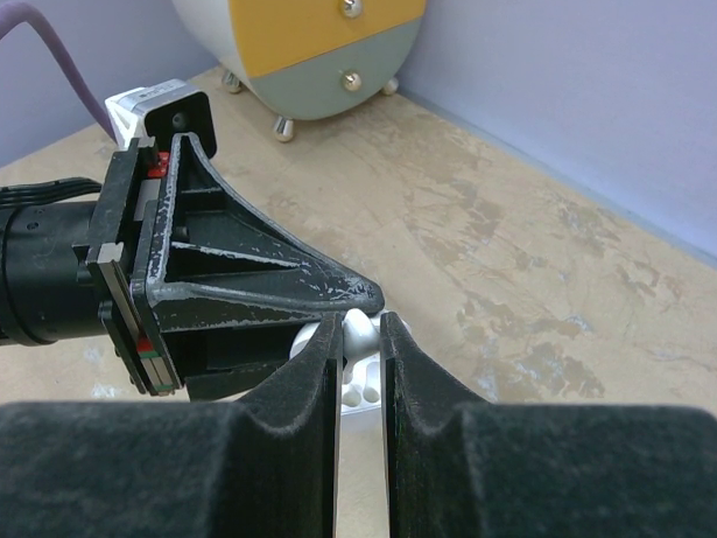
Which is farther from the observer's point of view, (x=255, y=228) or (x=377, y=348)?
(x=255, y=228)

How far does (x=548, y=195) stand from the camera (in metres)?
0.473

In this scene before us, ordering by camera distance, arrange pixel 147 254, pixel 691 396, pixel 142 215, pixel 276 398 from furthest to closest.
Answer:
pixel 691 396 > pixel 142 215 > pixel 147 254 > pixel 276 398

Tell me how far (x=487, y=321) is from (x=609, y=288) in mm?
119

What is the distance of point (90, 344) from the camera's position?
0.377 metres

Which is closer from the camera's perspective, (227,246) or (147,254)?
(147,254)

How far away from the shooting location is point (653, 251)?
0.429m

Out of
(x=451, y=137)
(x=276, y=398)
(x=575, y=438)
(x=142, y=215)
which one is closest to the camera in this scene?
(x=575, y=438)

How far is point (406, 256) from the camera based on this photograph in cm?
42.8

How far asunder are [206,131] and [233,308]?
0.141 metres

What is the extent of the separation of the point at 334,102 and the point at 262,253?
374mm

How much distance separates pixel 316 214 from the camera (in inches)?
18.15

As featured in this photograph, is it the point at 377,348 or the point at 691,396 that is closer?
the point at 377,348

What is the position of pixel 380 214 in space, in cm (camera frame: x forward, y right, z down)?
(46.0, 2.2, -5.5)

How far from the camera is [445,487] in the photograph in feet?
0.161

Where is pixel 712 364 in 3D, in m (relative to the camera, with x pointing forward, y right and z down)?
(0.359, 0.286, 0.077)

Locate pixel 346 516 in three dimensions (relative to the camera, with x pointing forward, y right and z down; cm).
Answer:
(30.0, -0.8, 16.4)

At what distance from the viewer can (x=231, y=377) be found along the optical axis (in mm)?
180

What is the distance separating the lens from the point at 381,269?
420 mm

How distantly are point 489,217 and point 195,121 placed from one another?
0.997 ft

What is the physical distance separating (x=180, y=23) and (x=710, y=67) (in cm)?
58.6

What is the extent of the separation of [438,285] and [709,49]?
284 mm

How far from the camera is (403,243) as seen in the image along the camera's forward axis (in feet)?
1.435
